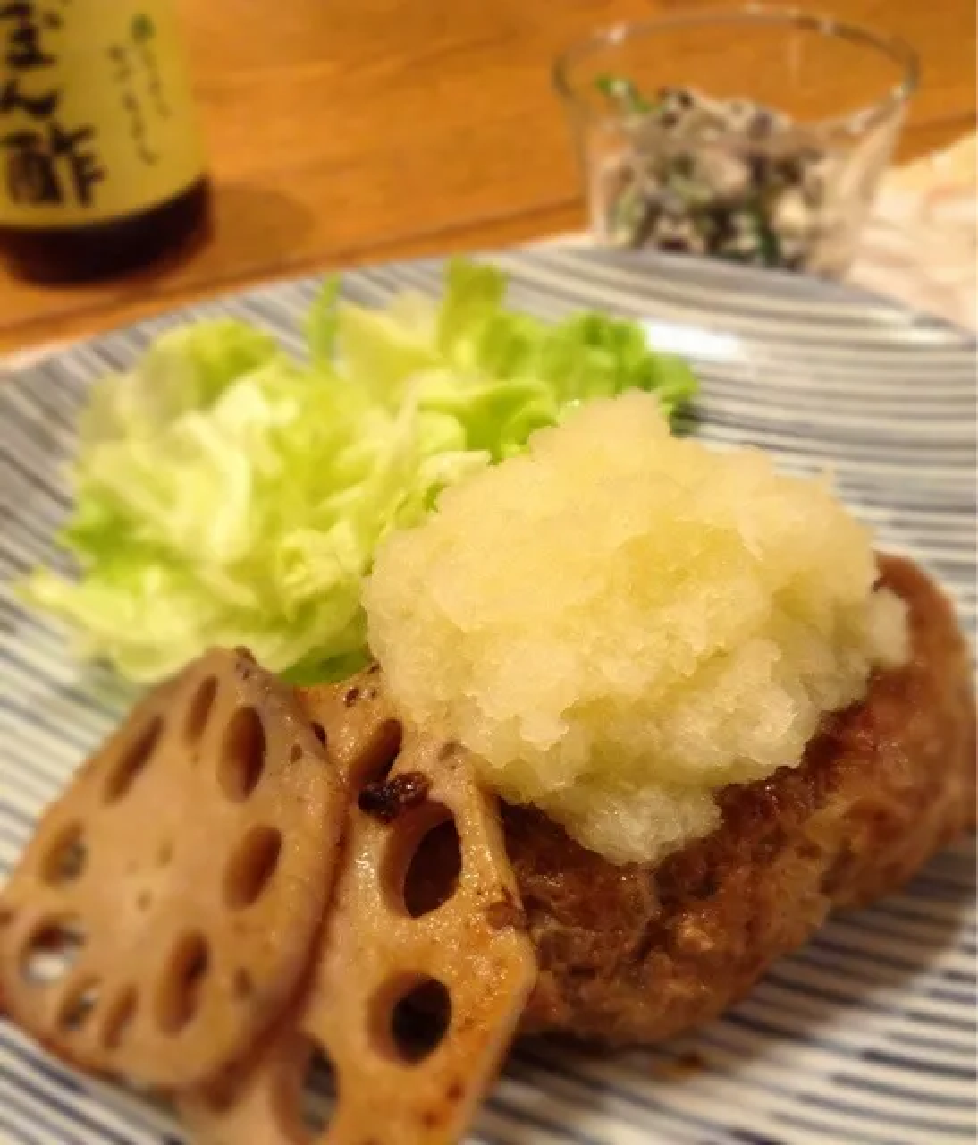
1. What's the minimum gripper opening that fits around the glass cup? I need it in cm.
7.7
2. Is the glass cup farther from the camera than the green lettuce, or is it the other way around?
glass cup
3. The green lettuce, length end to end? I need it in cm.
13.0
